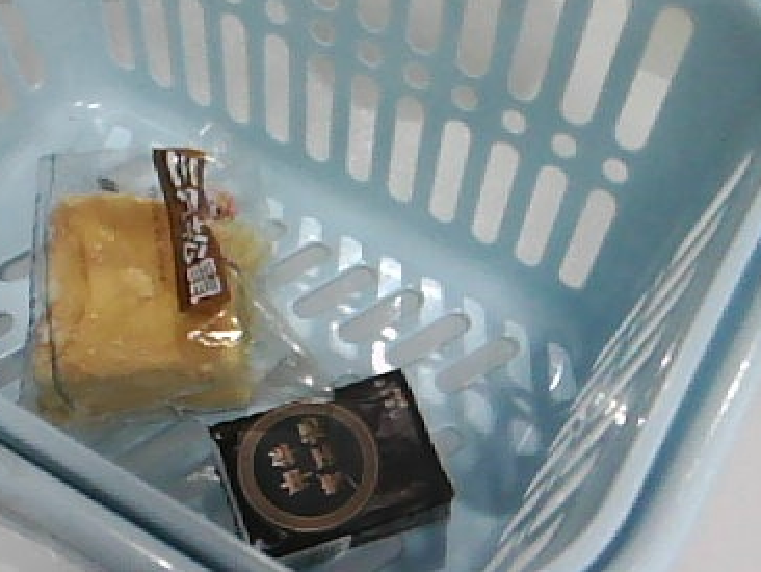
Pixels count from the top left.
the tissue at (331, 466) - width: 7 centimetres
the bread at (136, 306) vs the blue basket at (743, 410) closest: the blue basket
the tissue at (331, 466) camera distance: 35 centimetres
